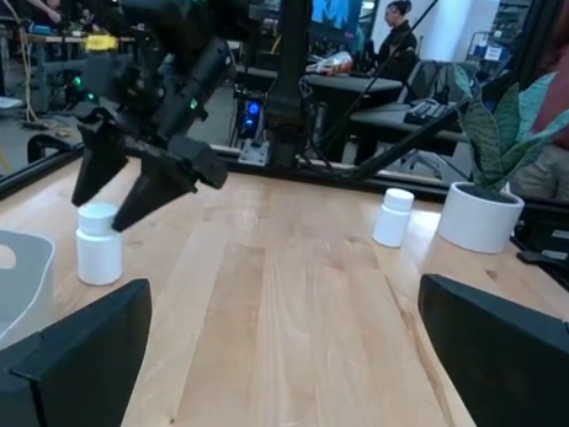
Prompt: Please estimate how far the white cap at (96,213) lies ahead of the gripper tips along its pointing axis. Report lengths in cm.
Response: Something like 24.2 centimeters.

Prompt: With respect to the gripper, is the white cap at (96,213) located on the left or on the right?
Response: It's left for the white cap at (96,213).

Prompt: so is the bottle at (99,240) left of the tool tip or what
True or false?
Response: true

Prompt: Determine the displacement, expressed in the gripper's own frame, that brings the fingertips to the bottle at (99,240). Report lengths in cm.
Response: Using the gripper's own axes, the move from the fingertips to the bottle at (99,240) is 14.5 centimeters left, 8.7 centimeters down and 23.8 centimeters forward.

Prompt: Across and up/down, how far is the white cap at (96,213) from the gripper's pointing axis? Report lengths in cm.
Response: It's 14.6 centimeters left and 6.2 centimeters down in the gripper's frame.

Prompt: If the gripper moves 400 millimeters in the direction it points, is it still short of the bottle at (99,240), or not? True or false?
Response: false

